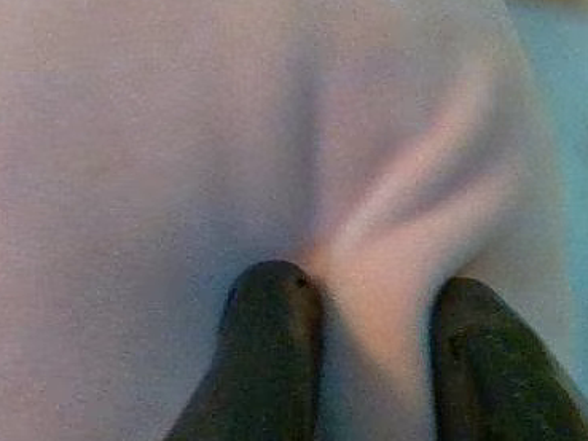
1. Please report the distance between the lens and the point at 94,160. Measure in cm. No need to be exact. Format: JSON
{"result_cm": 9}
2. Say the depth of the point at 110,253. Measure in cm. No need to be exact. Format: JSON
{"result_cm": 9}
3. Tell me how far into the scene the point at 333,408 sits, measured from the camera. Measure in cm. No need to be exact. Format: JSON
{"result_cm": 9}
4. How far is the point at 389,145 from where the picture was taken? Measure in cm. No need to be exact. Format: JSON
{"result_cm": 10}
